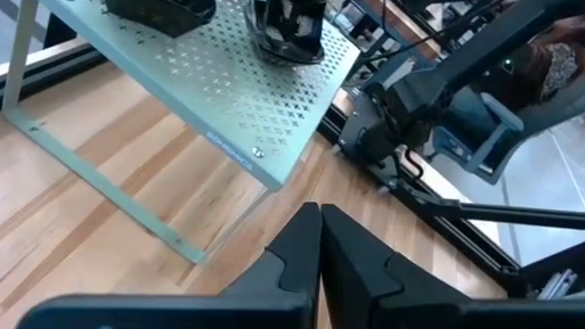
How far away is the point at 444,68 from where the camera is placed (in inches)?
20.55

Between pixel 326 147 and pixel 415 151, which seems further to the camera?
pixel 415 151

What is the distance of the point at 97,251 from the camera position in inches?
12.35

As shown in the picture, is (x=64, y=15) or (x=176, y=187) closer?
(x=64, y=15)

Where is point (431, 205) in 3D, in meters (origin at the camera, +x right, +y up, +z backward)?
(0.235, -0.069, -0.625)

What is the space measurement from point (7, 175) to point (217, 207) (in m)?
0.19

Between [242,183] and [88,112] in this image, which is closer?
[88,112]

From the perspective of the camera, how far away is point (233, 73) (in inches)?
12.16

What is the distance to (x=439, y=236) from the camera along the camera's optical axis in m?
0.64

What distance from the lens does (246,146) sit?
267 millimetres

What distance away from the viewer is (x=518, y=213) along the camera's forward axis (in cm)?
57.8

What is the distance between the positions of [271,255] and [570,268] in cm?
70.2

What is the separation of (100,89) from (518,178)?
3.39 m

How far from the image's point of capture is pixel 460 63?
509 mm

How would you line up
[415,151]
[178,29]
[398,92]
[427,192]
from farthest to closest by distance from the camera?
1. [415,151]
2. [427,192]
3. [398,92]
4. [178,29]

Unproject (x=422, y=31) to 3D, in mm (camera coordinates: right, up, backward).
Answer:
(490, 504, -1382)

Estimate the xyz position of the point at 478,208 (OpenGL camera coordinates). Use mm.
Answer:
(304, -73, -603)

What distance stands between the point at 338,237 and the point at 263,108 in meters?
0.23

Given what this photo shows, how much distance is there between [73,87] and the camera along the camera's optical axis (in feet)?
1.28

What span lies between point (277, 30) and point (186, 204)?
0.20 meters

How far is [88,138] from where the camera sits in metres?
0.37

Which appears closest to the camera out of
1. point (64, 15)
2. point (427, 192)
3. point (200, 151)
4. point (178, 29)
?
point (64, 15)

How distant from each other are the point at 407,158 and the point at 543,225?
231mm
